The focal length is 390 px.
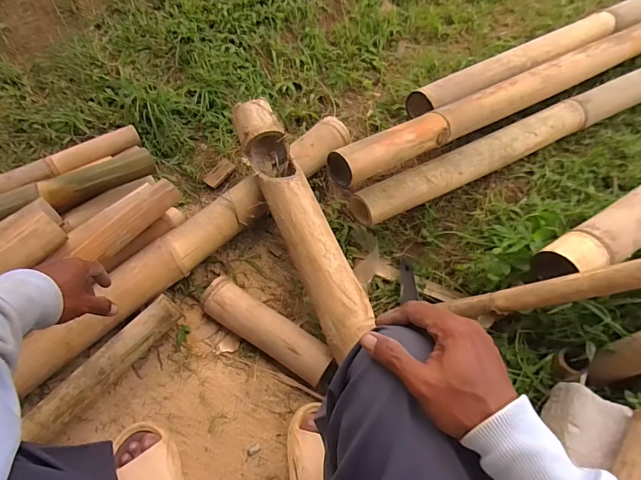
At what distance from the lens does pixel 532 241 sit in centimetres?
69.9

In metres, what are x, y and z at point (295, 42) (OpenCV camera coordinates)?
(-0.072, -0.539, 1.063)

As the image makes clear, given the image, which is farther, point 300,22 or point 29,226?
point 300,22

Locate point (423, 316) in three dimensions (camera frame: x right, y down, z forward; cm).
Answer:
(8.8, 6.7, 35.2)

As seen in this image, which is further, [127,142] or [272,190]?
[127,142]

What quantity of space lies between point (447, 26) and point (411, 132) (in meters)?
0.663

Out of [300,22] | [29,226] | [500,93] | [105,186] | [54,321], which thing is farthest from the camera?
[300,22]

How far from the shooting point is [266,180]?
72.5cm

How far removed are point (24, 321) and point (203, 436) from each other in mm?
414

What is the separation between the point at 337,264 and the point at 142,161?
45.2 centimetres

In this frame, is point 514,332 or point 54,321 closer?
point 54,321

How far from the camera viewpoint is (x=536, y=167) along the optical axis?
0.929 metres

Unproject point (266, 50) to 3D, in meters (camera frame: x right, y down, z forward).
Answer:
(-0.146, -0.502, 1.026)

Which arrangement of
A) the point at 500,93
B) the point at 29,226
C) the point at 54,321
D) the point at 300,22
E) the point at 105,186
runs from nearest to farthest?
the point at 54,321, the point at 29,226, the point at 105,186, the point at 500,93, the point at 300,22

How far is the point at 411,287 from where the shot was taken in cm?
80.9

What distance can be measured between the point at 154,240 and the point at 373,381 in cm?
54.8

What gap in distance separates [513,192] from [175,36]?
0.918 m

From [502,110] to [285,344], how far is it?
65.8 cm

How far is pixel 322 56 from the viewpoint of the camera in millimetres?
1078

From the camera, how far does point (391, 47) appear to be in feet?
3.848

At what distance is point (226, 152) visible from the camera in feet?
3.016

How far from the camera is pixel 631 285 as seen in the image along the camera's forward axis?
0.563 metres

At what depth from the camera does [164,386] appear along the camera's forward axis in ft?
2.219
